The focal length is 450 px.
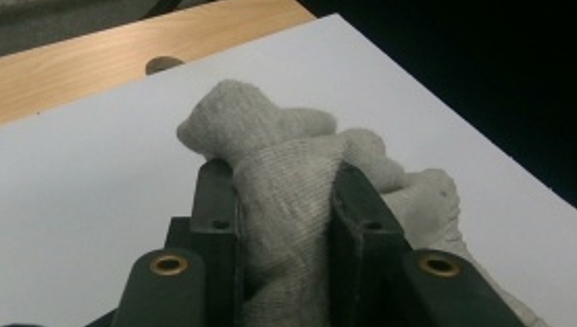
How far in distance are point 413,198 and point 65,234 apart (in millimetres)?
262

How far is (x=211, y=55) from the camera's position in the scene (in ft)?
1.637

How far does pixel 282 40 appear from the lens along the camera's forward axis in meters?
0.524

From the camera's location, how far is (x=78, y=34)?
1322 millimetres

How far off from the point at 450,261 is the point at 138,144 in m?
0.330

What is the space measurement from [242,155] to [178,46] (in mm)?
429

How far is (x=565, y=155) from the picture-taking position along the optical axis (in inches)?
40.11

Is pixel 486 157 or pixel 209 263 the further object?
pixel 486 157

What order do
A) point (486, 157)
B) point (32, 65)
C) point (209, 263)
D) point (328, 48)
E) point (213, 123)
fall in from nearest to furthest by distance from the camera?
point (209, 263), point (213, 123), point (32, 65), point (486, 157), point (328, 48)

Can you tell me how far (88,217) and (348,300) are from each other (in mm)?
279

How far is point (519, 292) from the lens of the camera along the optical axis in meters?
0.405

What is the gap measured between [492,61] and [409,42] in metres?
0.232

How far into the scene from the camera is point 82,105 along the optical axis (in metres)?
0.372

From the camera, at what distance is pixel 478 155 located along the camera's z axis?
50.6 cm

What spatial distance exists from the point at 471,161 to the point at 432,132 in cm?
5.0

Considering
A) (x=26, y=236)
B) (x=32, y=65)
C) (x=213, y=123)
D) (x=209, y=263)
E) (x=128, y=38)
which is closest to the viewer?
(x=209, y=263)

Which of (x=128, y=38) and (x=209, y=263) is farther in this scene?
(x=128, y=38)

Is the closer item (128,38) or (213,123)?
(213,123)

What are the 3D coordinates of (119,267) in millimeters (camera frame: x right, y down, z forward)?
(-116, 71, 298)

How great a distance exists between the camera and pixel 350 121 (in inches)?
18.59

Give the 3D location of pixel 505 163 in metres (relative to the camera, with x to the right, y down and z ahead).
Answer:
(0.229, 0.000, 0.510)

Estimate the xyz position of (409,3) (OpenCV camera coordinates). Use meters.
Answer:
(0.304, -0.410, 1.194)

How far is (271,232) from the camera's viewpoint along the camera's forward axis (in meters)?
0.086
